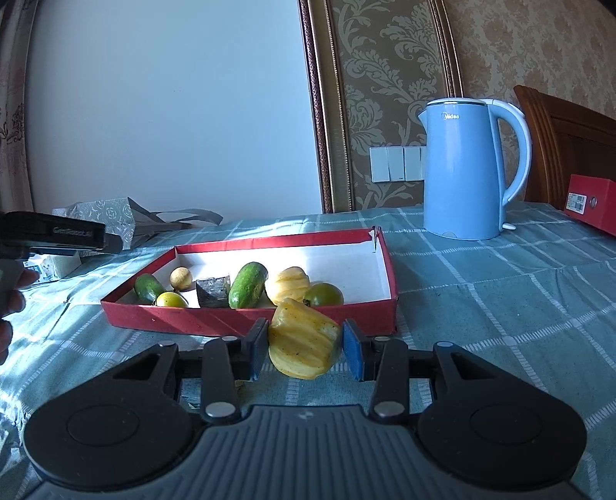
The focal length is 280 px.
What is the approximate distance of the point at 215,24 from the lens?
0.610 meters

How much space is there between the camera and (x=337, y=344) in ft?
0.428

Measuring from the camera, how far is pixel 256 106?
690 millimetres

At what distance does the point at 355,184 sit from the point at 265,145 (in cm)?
25.8

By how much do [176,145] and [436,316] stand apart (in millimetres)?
808

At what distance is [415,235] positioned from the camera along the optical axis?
0.458 metres

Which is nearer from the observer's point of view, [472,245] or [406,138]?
[472,245]

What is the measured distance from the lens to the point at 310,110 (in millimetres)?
675

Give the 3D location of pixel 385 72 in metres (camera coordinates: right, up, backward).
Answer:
(0.203, 0.461, -0.601)

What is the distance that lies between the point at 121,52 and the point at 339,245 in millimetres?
989

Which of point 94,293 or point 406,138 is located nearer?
point 94,293

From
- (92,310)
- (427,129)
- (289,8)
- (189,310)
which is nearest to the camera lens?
(189,310)

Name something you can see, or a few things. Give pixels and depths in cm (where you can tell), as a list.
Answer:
- bigger cucumber [248,284]: 28.6 cm
- red box [246,319]
- small cucumber [148,287]: 30.0 cm
- lime [171,299]: 26.2 cm
- green tomato [323,295]: 24.7 cm
- brown round fruit [180,278]: 33.9 cm

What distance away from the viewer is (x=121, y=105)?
714mm

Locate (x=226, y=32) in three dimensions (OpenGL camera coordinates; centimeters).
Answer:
(-22.4, 64.1, -62.0)

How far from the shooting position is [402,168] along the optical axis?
0.677 metres

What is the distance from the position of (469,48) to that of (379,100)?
1.250ft

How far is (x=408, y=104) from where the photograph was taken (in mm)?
626
